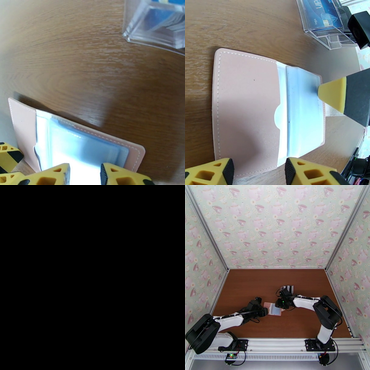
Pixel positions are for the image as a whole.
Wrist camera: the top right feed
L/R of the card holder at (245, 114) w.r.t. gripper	Left
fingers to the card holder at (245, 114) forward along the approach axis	1.0 inches
